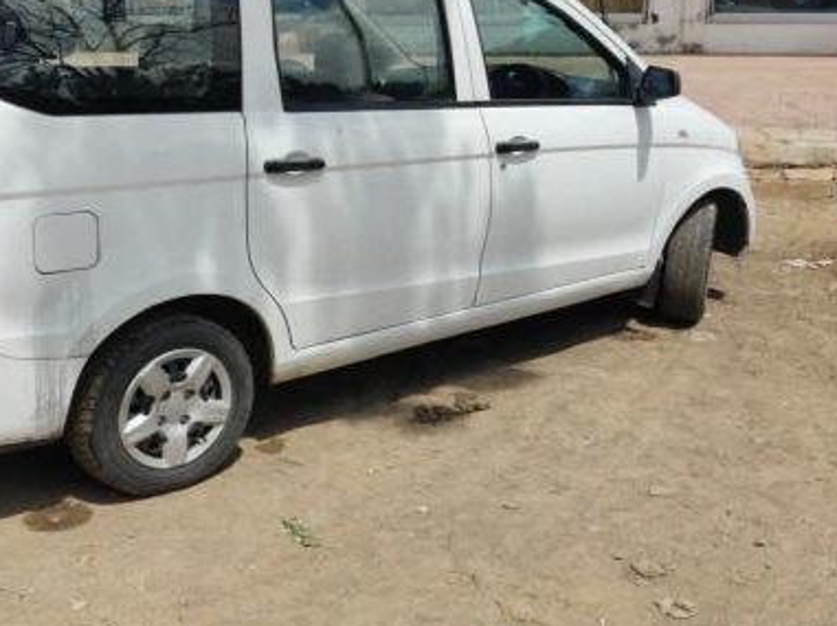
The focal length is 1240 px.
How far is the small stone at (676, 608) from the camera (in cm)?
340.9
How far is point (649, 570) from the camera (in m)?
3.600
